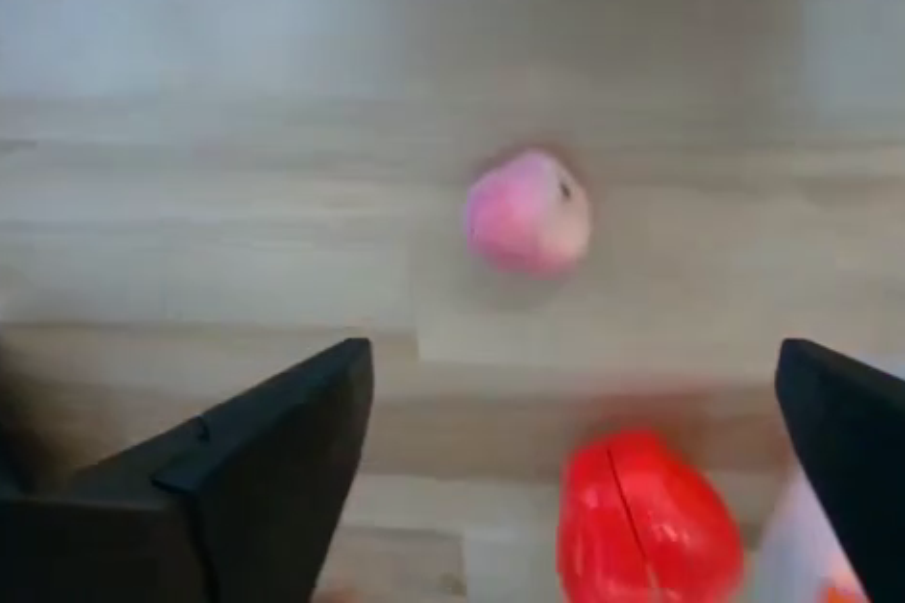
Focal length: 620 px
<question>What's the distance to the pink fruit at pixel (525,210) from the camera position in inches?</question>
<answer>6.2 in.</answer>
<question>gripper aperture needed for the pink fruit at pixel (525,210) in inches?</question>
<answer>1.3 in.</answer>
